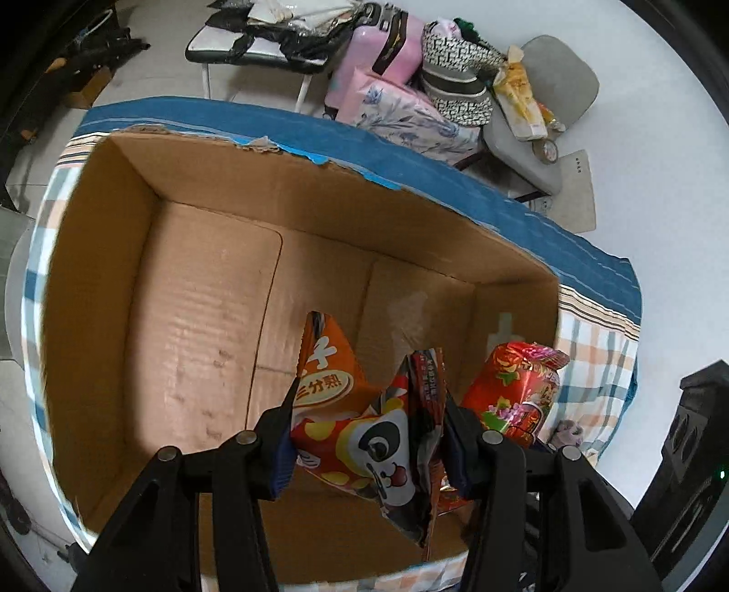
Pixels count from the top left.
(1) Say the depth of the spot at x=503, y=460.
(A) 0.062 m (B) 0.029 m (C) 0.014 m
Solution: A
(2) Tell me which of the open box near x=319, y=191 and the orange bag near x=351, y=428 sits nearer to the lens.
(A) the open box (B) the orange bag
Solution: B
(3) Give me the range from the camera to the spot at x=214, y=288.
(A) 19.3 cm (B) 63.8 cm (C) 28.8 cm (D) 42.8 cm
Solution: A
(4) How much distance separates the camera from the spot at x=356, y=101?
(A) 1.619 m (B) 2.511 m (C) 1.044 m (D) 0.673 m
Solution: D
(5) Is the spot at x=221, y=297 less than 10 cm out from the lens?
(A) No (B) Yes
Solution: A
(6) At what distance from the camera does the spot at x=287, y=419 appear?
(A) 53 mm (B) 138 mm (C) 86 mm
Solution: C
